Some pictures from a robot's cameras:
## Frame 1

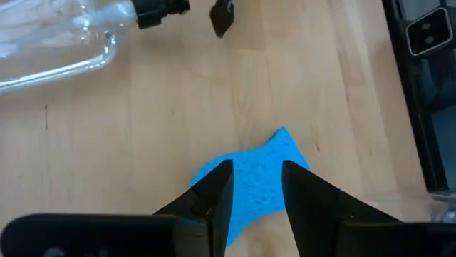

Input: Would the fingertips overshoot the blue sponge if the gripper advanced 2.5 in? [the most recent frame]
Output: No.
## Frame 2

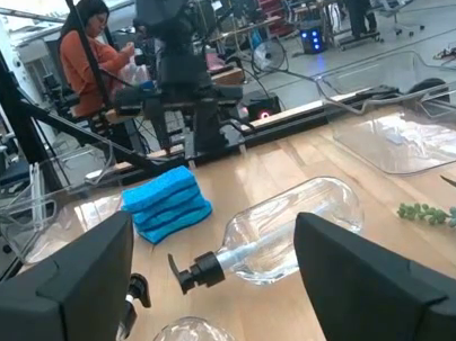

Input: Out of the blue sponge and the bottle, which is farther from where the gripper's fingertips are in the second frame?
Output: The blue sponge.
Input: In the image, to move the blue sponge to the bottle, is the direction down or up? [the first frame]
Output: Up.
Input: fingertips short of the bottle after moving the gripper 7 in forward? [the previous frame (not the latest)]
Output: No.
